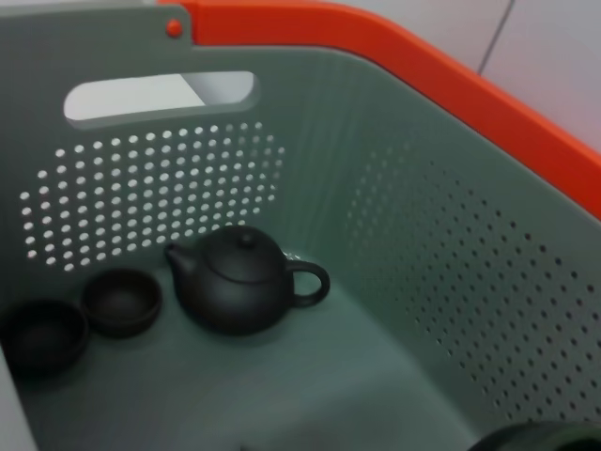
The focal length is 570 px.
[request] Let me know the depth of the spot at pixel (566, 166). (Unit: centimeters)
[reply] Its depth is about 29.2cm.
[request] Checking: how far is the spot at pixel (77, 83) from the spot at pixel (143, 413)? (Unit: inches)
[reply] Around 7.3in.
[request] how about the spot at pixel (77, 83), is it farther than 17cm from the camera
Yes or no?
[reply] yes
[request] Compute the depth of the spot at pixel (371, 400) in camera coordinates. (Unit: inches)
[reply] About 14.8in from the camera.
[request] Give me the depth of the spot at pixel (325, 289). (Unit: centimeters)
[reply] 41.7cm.
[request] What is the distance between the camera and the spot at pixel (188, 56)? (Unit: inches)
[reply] The camera is 11.9in from the spot at pixel (188, 56).
